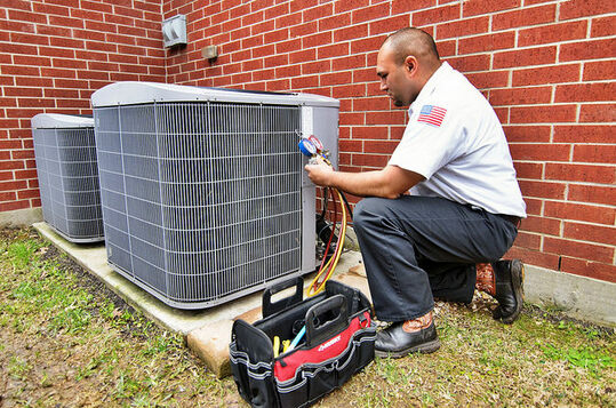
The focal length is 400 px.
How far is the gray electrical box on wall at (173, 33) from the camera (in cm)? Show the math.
Opposite edges: (174, 15), (174, 46)
Actual size ≈ 31.5 cm
Size in the image = 46 - 15 = 31 px
Depth = focal length · actual size / size in the image = 400 · 31.5 / 31 = 406.5 cm
